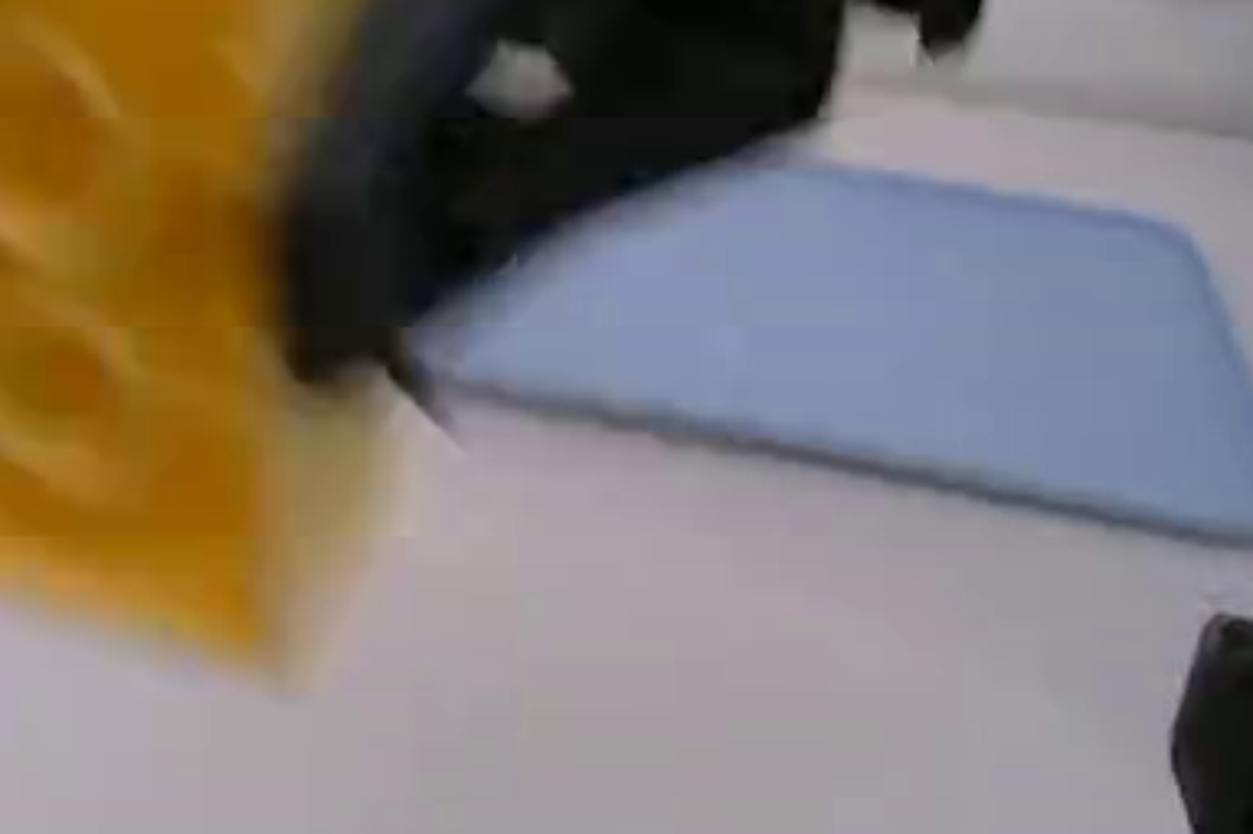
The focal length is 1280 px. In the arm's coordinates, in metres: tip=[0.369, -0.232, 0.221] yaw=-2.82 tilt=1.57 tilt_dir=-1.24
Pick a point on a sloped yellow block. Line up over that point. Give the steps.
Sloped yellow block: at (40, 67)
Spot straight below the gripper: (551, 698)
Error right in the picture ≈ -0.026 m
Error up in the picture ≈ -0.009 m (as if seen from straight overhead; perspective puts the point's pixel above the landing spot)
Picture right, in the arm's axes = (cos(yaw), sin(yaw)) = (cos(-2.82), sin(-2.82)) = (-0.949, -0.316)
Picture up, in the arm's axes = (-sin(yaw), cos(yaw)) = (0.316, -0.949)
Move = error right · picture right + error up · picture up = -0.026 · (-0.949, -0.316) + (-0.009) · (0.316, -0.949) = (0.022, 0.017) m
Target = tip + move = (0.369, -0.232) + (0.022, 0.017) = (0.391, -0.215) m
Length of the move = √(0.022² + 0.017²) = 0.028 m
Lined up already (within 0.02 m)? 0.028 ≥ 0.02, so no
